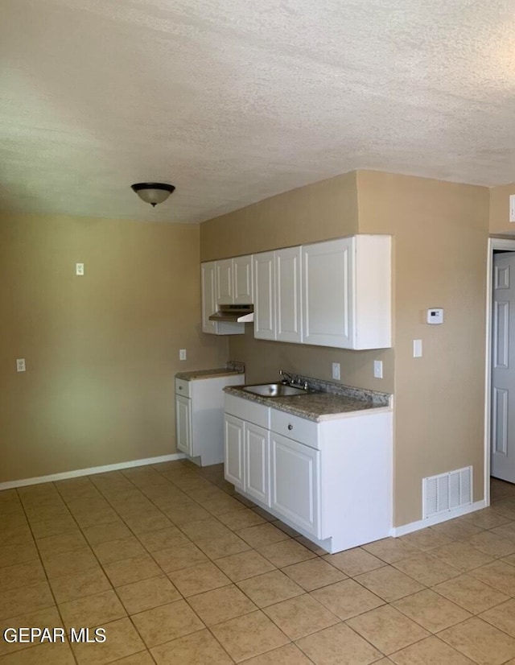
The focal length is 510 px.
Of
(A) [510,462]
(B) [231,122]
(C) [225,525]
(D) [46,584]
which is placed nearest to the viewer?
(B) [231,122]

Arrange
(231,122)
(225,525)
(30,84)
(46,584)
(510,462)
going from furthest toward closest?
(510,462)
(225,525)
(46,584)
(231,122)
(30,84)

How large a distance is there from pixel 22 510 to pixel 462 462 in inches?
137

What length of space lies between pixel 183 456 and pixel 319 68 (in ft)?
14.5

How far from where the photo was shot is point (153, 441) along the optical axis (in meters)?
5.38

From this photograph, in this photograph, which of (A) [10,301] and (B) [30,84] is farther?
(A) [10,301]

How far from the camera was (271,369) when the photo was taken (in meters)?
4.91

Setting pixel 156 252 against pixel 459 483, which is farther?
pixel 156 252

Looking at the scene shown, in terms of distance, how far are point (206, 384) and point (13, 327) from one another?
1868 millimetres

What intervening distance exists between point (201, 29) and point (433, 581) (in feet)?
9.83

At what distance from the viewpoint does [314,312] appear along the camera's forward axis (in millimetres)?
3725

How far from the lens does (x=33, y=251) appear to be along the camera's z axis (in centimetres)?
472

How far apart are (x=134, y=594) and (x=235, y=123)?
2566mm

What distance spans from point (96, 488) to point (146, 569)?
65.4 inches

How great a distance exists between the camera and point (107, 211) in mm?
4672

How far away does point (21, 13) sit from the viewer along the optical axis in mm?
1504

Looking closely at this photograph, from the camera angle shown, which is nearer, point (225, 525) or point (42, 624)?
point (42, 624)

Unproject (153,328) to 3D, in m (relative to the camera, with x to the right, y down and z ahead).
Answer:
(-1.08, -0.05, 5.33)

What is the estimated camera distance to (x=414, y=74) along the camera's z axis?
1918 millimetres

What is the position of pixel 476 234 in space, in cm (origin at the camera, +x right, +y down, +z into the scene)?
(164, -73, 386)

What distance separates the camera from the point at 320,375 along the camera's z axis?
165 inches

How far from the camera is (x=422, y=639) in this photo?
246 centimetres

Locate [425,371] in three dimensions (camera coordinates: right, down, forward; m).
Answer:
(1.18, 0.27, 3.63)
